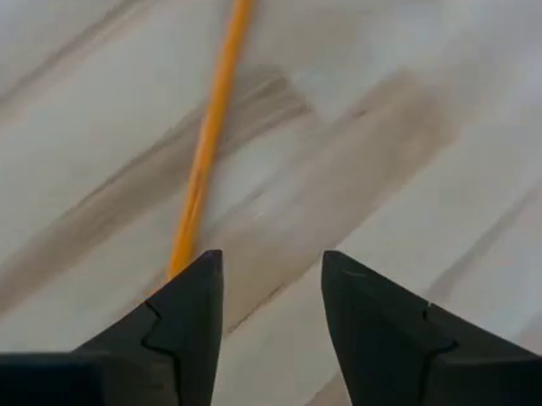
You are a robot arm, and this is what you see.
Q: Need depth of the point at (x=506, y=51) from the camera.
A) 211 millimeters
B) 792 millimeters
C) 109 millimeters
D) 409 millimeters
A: A
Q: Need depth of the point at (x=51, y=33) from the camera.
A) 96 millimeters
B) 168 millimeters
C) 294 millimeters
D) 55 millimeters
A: B
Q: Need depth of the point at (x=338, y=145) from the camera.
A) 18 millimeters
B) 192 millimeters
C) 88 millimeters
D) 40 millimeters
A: B
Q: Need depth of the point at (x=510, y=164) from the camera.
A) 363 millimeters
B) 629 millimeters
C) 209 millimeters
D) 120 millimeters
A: C
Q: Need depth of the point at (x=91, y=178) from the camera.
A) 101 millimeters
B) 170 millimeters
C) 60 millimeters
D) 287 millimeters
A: B
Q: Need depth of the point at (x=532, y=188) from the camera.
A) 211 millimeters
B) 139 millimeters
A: A
